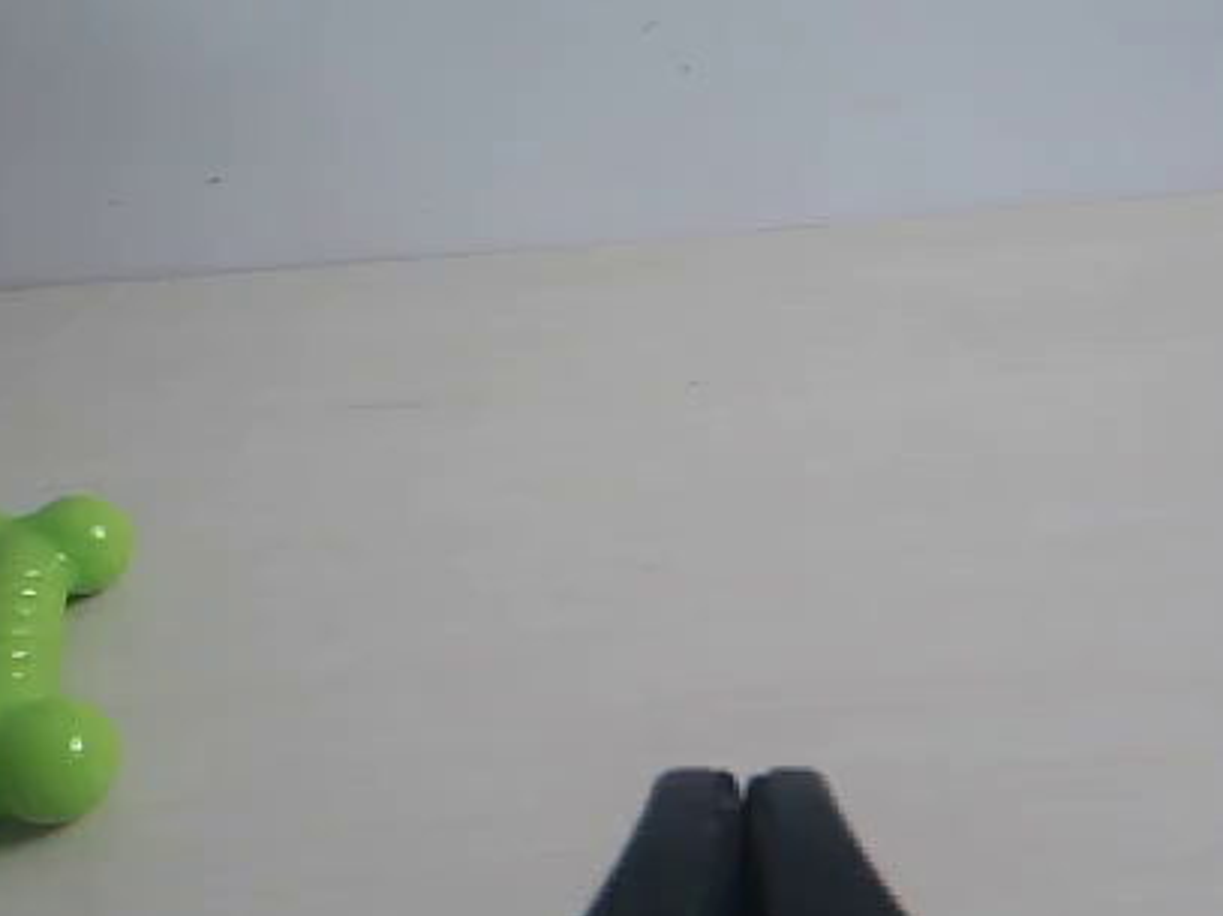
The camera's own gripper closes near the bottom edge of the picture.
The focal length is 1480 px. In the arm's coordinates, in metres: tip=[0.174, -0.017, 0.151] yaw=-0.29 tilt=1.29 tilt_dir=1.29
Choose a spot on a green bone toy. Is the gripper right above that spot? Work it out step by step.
Green bone toy: pixel (1, 671)
Where the gripper would land: below the image
Offset right in the image ≈ -0.191 m
Offset up in the image ≈ 0.203 m
Image right, in the arm's axes = (cos(yaw), sin(yaw)) = (cos(-0.29), sin(-0.29)) = (0.958, -0.286)
Image up, in the arm's axes = (-sin(yaw), cos(yaw)) = (0.286, 0.958)
Move = offset right · image right + offset up · image up = -0.191 · (0.958, -0.286) + 0.203 · (0.286, 0.958) = (-0.125, 0.249) m
New position = tip + move = (0.174, -0.017) + (-0.125, 0.249) = (0.049, 0.232) m
Distance to move = √((-0.125)² + 0.249²) = 0.279 m
Lined up (within 0.02 m)? 0.279 ≥ 0.02, so no
